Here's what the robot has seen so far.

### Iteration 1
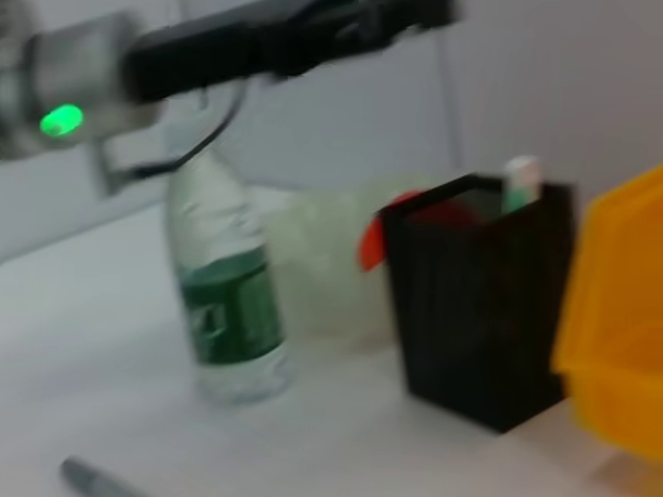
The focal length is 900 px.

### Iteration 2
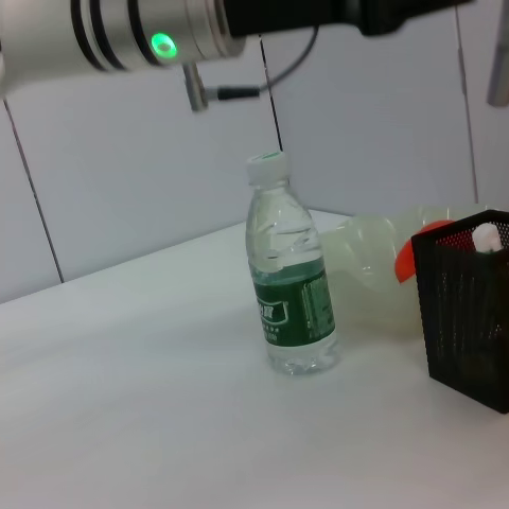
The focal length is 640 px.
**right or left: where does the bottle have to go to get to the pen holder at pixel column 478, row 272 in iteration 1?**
right

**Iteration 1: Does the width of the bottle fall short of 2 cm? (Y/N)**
N

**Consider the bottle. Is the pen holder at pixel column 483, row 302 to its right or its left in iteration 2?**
right

